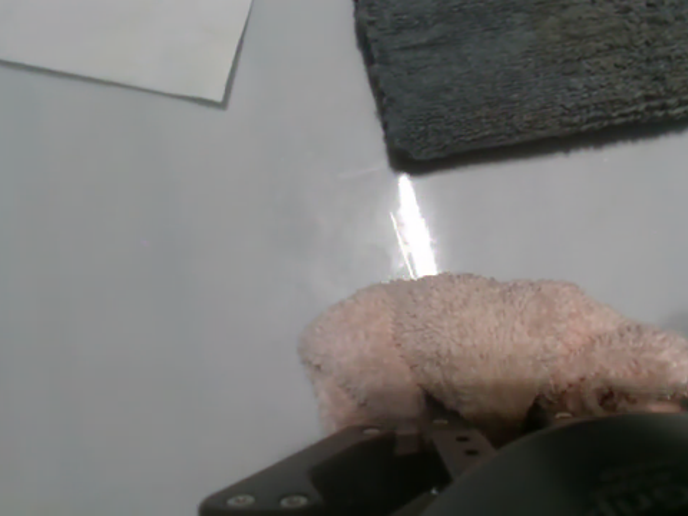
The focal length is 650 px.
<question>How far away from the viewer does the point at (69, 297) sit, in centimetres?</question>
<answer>24.4 cm</answer>
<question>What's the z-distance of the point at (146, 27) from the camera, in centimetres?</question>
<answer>25.2 cm</answer>
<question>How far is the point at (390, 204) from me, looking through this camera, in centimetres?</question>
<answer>24.4 cm</answer>
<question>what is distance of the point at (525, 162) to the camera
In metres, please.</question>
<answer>0.244 m</answer>
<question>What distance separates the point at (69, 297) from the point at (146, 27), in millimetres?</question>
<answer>106 mm</answer>
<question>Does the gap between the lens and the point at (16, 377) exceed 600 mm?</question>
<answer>no</answer>
